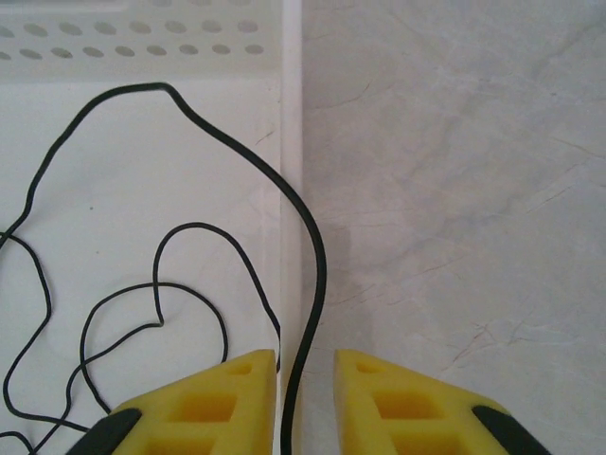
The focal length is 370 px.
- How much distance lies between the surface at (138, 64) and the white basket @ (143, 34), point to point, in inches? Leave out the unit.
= 0.9
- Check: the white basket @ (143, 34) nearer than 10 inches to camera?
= Yep.
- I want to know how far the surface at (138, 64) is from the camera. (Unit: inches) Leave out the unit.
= 6.8
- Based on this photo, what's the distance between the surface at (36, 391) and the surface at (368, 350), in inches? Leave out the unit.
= 6.4
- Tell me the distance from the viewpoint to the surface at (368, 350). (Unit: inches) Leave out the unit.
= 7.0
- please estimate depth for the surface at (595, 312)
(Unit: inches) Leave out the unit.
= 6.8
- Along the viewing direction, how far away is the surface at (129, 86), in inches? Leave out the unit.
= 7.3
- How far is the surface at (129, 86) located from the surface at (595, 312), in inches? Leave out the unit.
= 9.8
